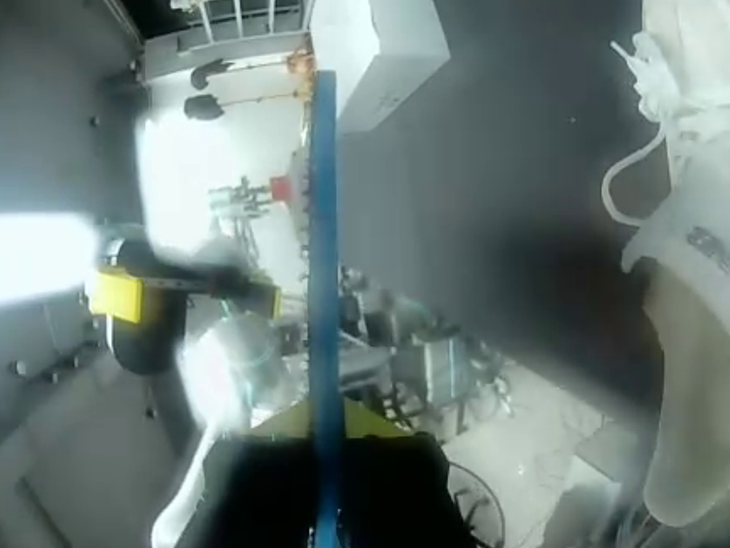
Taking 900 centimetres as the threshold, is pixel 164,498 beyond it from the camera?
No.
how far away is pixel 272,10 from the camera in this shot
364 centimetres.
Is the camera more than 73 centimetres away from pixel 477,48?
No.
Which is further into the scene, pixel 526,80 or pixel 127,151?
Pixel 127,151.
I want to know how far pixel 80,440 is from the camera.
230 centimetres.
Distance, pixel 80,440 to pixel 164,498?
212 centimetres.
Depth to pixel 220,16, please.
362 centimetres.
